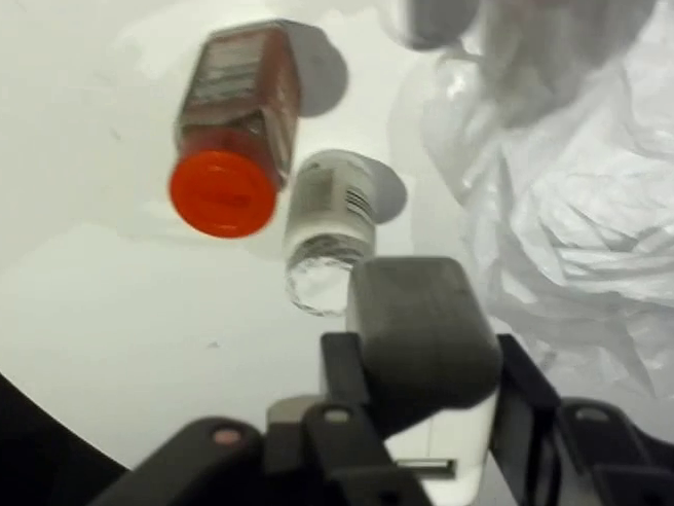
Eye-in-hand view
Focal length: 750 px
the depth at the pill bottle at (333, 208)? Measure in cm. 36.7 centimeters
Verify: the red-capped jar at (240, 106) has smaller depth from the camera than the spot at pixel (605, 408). No
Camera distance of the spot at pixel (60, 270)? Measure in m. 0.480 meters
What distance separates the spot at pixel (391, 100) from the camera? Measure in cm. 38.6 centimeters
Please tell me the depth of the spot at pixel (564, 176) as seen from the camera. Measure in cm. 38.2 centimeters
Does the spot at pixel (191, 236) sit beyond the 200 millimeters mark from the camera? Yes
